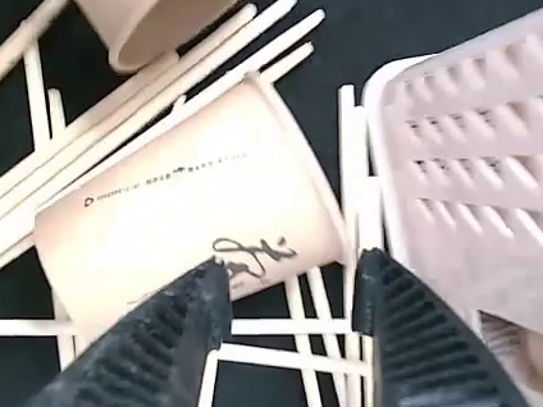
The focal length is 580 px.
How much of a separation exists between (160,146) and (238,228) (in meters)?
0.040

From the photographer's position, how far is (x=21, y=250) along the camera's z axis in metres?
0.228

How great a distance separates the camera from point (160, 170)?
0.188 metres

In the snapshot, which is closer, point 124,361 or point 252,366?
point 124,361

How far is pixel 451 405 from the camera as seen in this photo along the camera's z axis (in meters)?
0.091

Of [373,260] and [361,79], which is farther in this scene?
[361,79]

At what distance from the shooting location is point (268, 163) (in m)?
0.182

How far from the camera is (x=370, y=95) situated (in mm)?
252

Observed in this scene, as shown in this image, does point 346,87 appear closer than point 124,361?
No

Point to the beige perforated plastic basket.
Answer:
[537, 156]

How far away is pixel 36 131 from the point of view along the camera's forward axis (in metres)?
0.228

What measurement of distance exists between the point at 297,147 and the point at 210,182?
0.097ft

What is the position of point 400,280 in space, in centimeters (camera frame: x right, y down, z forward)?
(2.8, 1.7, 12.8)

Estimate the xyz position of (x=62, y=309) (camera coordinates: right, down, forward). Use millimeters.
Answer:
(-83, 42, 232)

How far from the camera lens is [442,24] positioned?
0.842ft

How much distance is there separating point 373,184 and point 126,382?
177 mm

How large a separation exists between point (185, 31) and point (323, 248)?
10.5cm

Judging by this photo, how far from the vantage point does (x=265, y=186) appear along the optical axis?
0.183 metres
